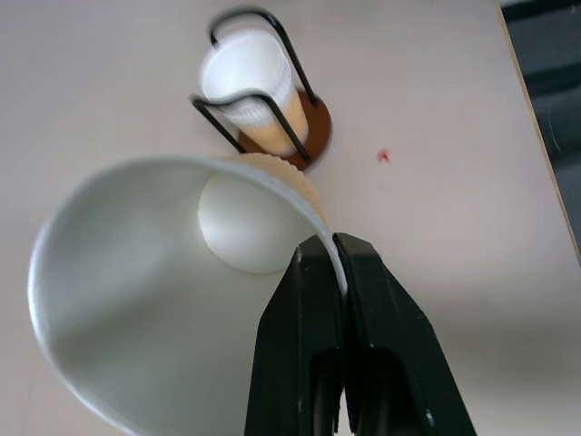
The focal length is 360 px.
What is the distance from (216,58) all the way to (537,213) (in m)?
0.287

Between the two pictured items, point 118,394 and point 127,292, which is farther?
point 127,292

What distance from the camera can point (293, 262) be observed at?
75mm

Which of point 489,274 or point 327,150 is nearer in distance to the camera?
point 489,274

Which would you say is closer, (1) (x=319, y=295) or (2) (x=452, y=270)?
(1) (x=319, y=295)

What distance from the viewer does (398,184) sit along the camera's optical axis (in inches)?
12.88

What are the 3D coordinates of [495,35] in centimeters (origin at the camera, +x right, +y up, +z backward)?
(19.5, 17.6, -33.7)

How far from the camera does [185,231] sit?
0.454ft

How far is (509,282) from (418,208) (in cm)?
9.2

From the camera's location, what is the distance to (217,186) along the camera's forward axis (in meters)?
0.140

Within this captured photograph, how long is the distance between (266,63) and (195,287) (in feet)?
0.662

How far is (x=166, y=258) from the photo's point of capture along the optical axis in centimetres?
12.6

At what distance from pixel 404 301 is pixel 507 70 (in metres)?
0.351

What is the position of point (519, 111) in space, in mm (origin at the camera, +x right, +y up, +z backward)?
(203, 97, -314)

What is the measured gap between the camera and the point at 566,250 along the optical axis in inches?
10.92

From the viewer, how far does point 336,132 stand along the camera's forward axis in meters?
0.357

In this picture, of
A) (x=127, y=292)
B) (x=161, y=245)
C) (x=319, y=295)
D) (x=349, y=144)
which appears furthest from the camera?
(x=349, y=144)

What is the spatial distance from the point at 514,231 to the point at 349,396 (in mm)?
283

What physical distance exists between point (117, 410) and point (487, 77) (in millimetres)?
378

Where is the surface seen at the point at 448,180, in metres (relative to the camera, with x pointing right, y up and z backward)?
(0.140, 0.035, -0.316)

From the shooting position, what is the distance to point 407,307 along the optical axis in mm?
64

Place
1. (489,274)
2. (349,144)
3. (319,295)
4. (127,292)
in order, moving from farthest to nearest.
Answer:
(349,144), (489,274), (127,292), (319,295)

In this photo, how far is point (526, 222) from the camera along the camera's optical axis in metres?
0.290
